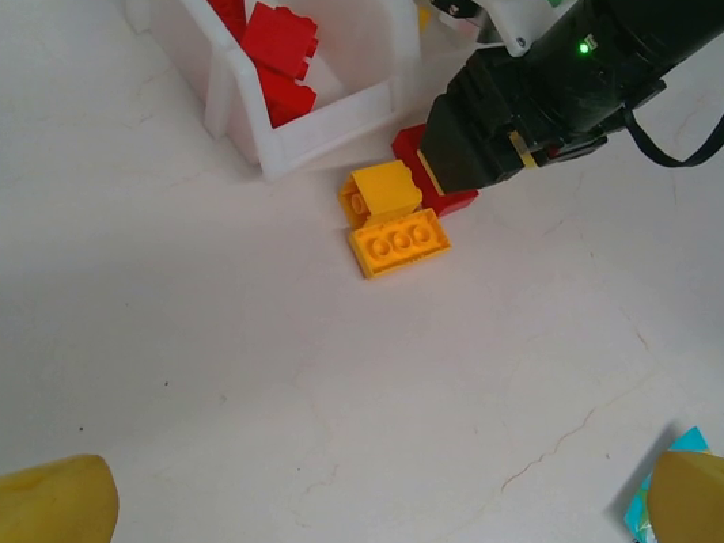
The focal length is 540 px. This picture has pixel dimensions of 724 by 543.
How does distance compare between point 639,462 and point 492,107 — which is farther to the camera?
point 639,462

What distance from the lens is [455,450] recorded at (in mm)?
319

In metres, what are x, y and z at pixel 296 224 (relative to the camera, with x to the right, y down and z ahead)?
(-0.041, -0.029, 0.339)

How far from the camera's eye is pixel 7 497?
0.075 m

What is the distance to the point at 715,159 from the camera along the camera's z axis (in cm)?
51.8

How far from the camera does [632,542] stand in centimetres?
33.6

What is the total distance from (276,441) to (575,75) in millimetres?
239

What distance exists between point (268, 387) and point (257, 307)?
0.047 m

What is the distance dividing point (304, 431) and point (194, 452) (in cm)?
5.9

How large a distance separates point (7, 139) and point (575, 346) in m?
0.381

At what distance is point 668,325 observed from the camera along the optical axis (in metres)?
0.415

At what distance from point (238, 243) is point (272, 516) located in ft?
0.505

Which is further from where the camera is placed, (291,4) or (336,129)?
(291,4)

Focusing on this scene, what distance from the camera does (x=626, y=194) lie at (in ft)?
1.489

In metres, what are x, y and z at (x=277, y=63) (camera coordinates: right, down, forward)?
(-0.052, -0.129, 0.334)

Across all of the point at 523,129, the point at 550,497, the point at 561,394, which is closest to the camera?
the point at 523,129

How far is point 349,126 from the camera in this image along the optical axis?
1.104 feet

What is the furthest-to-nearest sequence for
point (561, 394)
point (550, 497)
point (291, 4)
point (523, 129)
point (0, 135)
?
point (291, 4)
point (561, 394)
point (550, 497)
point (0, 135)
point (523, 129)

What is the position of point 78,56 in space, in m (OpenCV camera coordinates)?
(-0.175, -0.133, 0.333)

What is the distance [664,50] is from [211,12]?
21.9 cm

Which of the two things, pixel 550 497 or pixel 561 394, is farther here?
pixel 561 394

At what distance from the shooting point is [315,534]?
0.910ft

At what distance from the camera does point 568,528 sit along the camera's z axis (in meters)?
0.325
